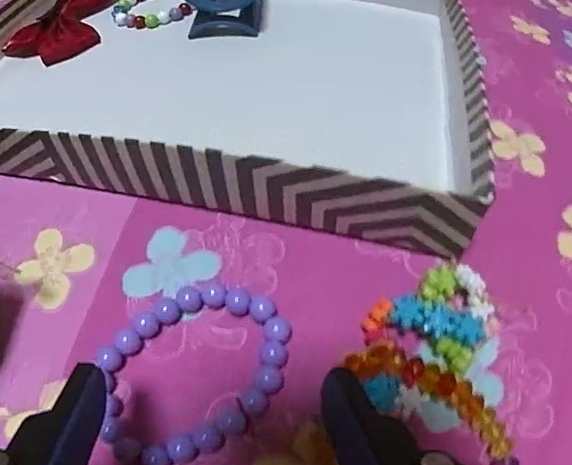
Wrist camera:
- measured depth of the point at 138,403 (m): 0.14
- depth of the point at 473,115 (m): 0.19
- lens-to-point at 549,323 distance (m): 0.16
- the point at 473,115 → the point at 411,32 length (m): 0.13
